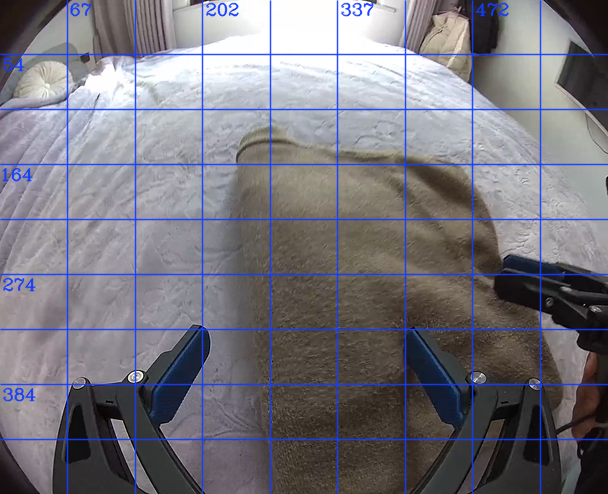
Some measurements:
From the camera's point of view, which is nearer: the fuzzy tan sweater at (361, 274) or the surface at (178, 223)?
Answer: the fuzzy tan sweater at (361, 274)
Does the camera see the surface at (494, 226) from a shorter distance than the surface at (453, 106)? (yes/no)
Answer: yes
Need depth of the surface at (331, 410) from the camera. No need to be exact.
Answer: 0.09 metres
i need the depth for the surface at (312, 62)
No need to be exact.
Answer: 0.45 metres
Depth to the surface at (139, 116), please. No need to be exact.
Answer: 0.32 metres
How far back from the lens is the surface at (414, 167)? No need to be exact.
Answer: 0.19 metres
